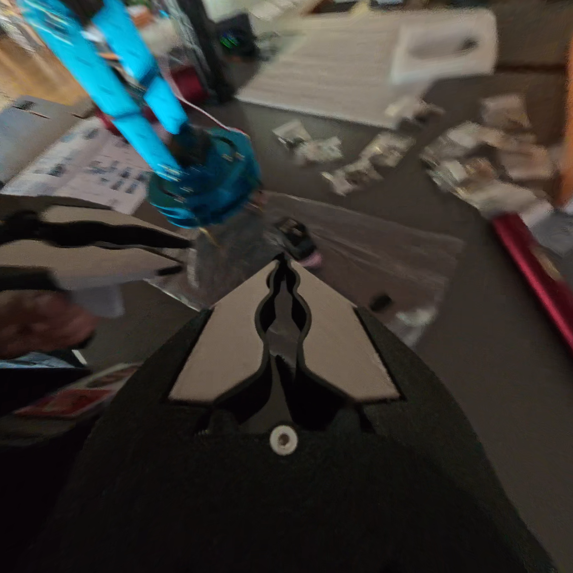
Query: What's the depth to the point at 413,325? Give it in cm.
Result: 20.1
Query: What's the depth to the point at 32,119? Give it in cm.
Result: 197.9
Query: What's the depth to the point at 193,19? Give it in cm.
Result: 35.5
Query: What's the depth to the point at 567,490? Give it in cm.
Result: 14.1
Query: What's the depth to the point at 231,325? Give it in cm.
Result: 8.7
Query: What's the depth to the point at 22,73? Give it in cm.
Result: 368.0
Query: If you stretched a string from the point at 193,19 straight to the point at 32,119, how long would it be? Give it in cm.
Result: 272.5
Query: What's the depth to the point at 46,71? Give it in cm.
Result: 373.1
